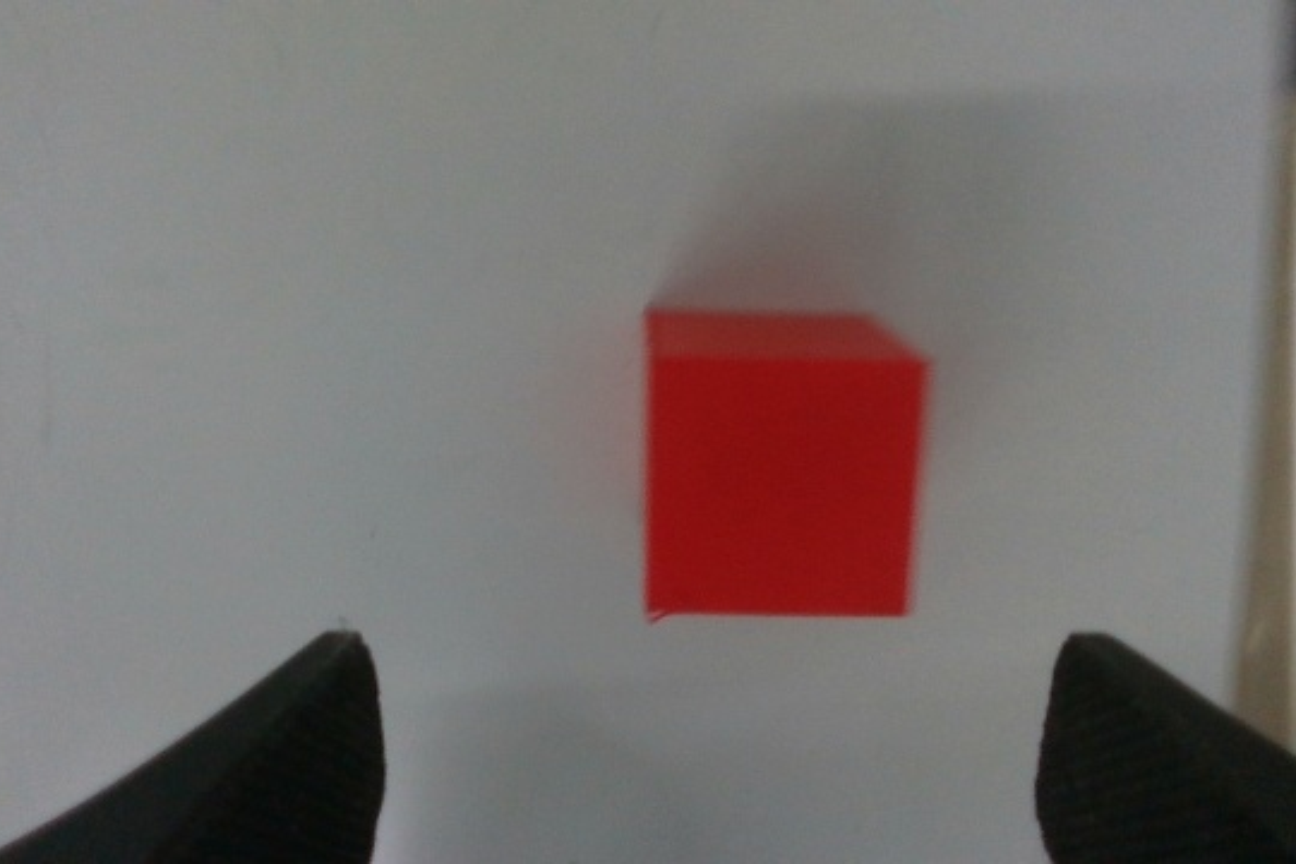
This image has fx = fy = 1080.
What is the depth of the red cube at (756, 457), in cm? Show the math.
Real size ~ 4.8 cm
Endpoints: (644, 457), (922, 457)
Apparent size = 922 - 644 = 278 px
Depth = focal length * real size / apparent size = 1080 * 4.8 / 278 = 18.6 cm
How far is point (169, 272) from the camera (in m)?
0.23
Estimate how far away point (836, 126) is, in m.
0.23
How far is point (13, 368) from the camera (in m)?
0.23
